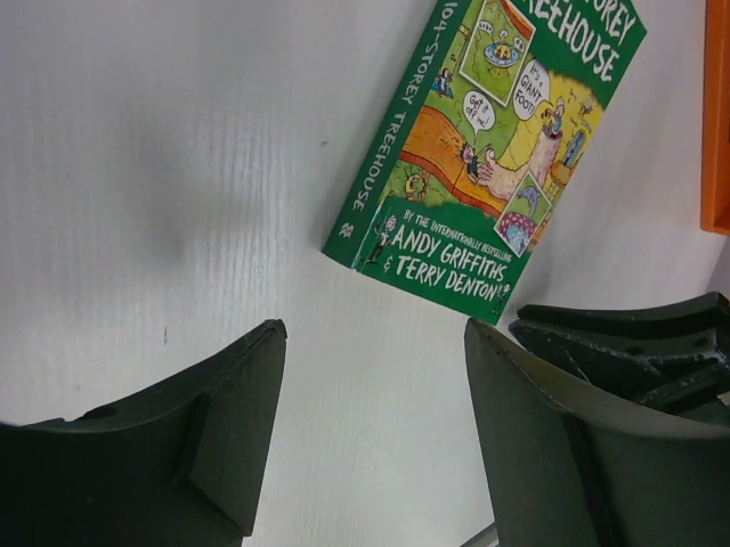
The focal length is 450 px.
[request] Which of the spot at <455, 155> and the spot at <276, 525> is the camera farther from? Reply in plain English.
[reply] The spot at <276, 525> is the more distant one.
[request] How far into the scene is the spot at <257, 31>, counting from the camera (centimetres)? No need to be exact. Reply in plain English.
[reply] About 15 cm.
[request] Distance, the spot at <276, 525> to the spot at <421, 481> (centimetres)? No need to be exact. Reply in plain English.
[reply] Around 12 cm.
